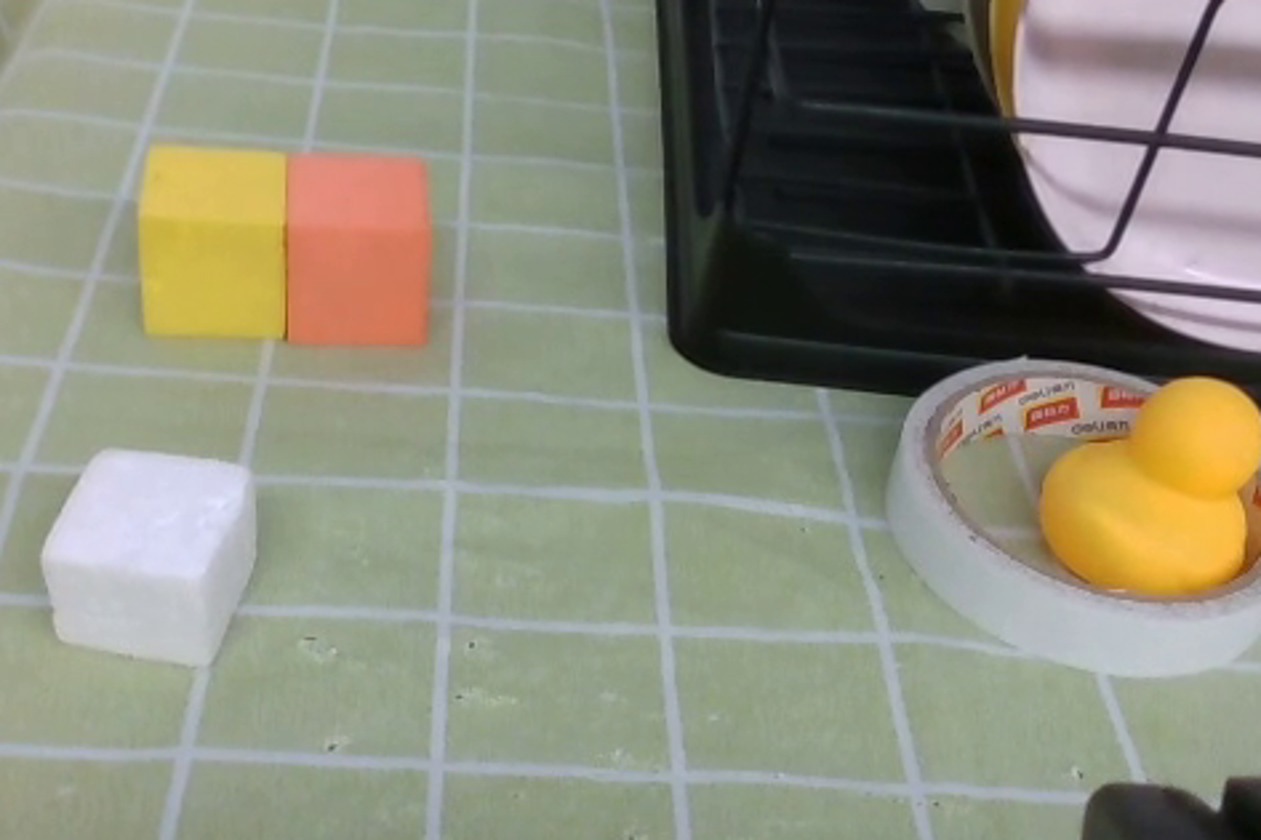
1. Tell me how wide the white block is. Reply in plain English.
About 0.039 m.
2. What's nearer the camera in this picture, the white block or the rack? Reply in plain English.
The white block.
